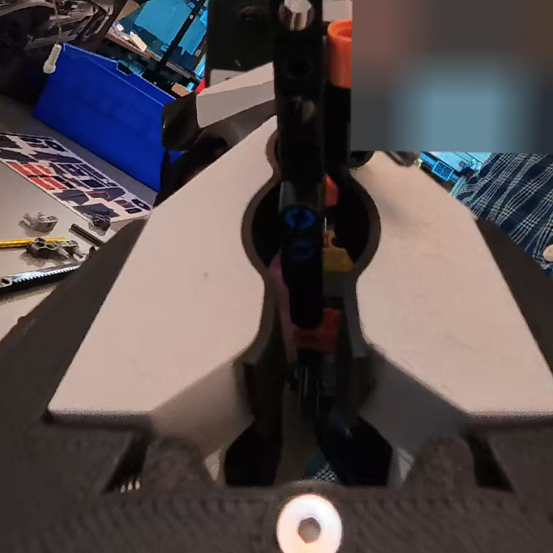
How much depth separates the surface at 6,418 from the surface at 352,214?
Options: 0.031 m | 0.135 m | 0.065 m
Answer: 0.031 m
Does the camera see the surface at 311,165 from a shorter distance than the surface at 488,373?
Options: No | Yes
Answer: No
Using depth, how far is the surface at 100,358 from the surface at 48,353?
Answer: 0.007 m.
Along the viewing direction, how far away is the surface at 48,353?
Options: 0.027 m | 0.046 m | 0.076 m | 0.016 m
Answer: 0.076 m
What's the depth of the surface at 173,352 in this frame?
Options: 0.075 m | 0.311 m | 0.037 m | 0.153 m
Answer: 0.075 m
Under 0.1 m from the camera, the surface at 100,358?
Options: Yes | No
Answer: Yes
